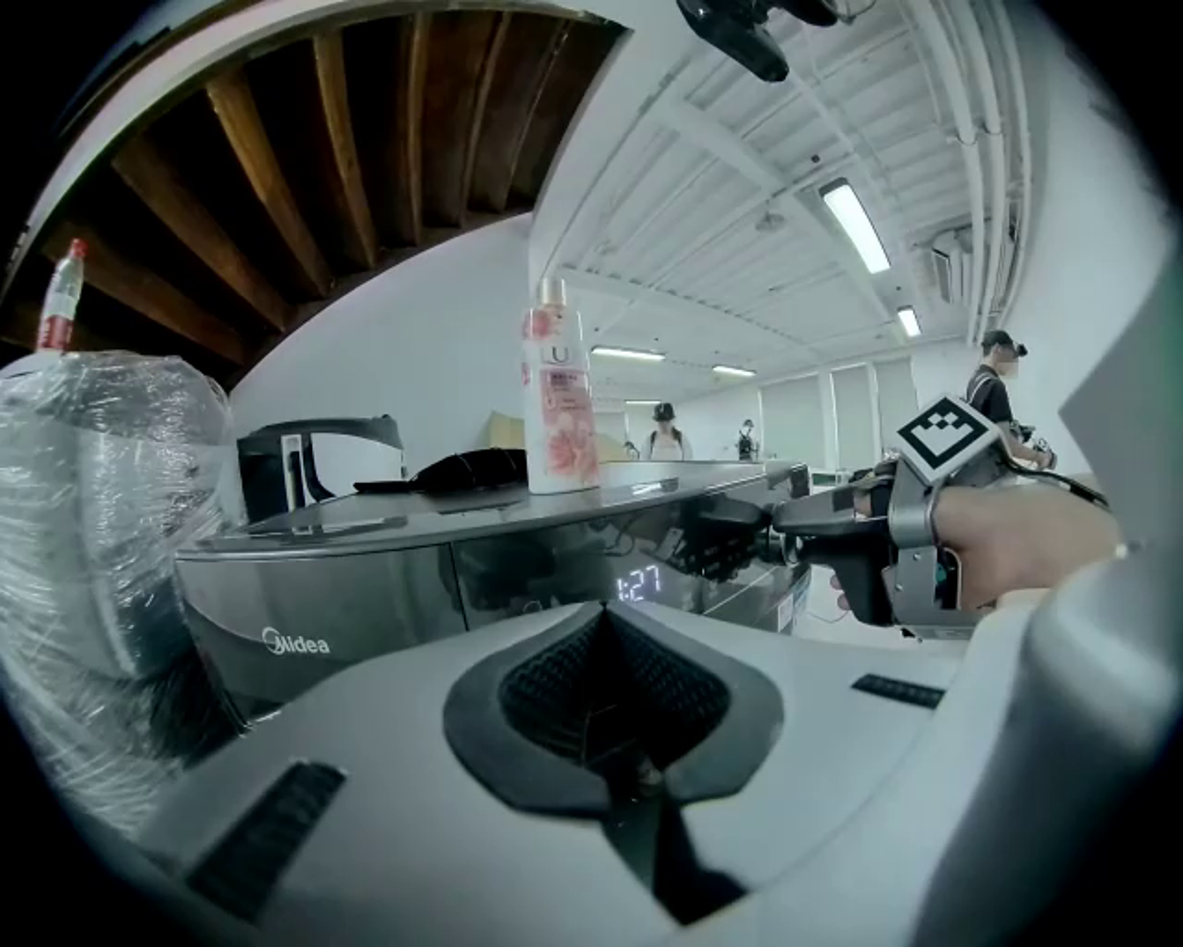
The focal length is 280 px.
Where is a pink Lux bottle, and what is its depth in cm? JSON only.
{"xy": [561, 422], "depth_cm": 25.5}
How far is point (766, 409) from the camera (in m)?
5.892
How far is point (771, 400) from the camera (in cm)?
576.4
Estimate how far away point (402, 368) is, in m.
1.201
